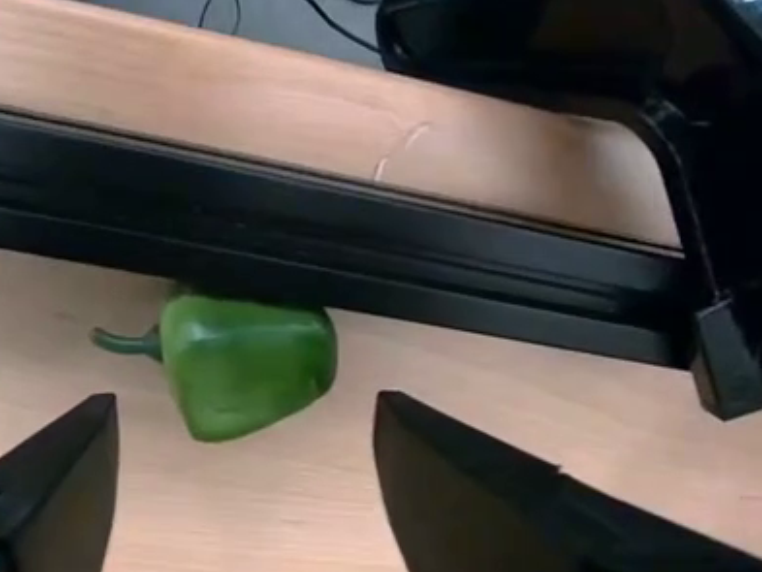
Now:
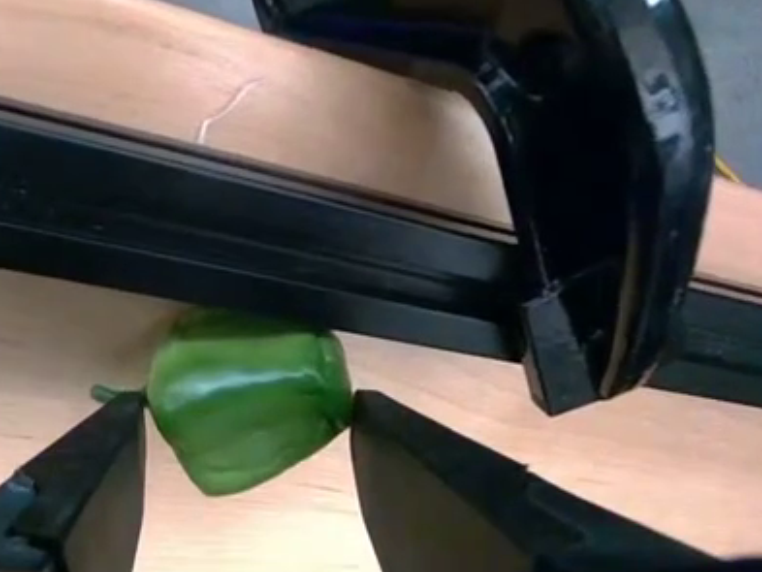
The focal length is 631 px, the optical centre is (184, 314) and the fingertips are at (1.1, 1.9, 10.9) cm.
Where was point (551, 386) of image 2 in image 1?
[724, 391]
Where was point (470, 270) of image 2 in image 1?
[636, 282]
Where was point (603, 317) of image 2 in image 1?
out of view
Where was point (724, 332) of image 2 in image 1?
out of view
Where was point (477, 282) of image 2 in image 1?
[644, 293]
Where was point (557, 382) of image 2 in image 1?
[730, 388]
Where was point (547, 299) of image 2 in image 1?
[716, 308]
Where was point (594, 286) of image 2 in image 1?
out of view
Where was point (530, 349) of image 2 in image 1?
[700, 356]
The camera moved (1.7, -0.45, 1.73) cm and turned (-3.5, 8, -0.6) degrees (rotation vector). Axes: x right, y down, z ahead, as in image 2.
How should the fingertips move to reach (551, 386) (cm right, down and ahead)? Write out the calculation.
Same point in image 1: (724, 391)
Lens distortion: small
Corrected for the turn = (724, 391) rotated by (3.5, -8, 0.6) degrees = (584, 351)
Disparity in y = 351 - 386 = -35 px
Pixels from centre = 351 - 314 = 37 px
Depth = (focal length × move down - pixels from centre × move ahead) / disparity = (631 × (-0.45) - 37 × 1.73) / (-35) = (-283.95 - 64.01) / (-35) = -347.96 / (-35) = 9.9 cm
Right of the camera = (x - centre x) × depth / focal length = (551 - 184) × 9.9 / 631 = 5.8 cm
Down from the camera = (y - centre y) × depth / focal length = (386 - 314) × 9.9 / 631 = 1.1 cm
From the fingertips = (right, down, depth) - fingertips = (5.8, 1.1, 9.9) - (1.1, 1.9, 10.9) = (4.7, -0.8, -1.0) cm
Would closing now pinch that exact spot? maybe
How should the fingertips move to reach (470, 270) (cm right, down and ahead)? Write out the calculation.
Same point in image 1: (636, 282)
Lens distortion: too large to triangulate
Depth by eye ≈ 10.1 cm
Right of the camera = (x - centre x) × depth / focal length = (470 - 184) × 10.1 / 631 = 4.6 cm
Down from the camera = (y - centre y) × depth / focal length = (270 - 314) × 10.1 / 631 = -0.7 cm
From the fingertips = (right, down, depth) - fingertips = (4.6, -0.7, 10.1) - (1.1, 1.9, 10.9) = (3.5, -2.6, -0.8) cm
Would closing now pinch that exact spot? no
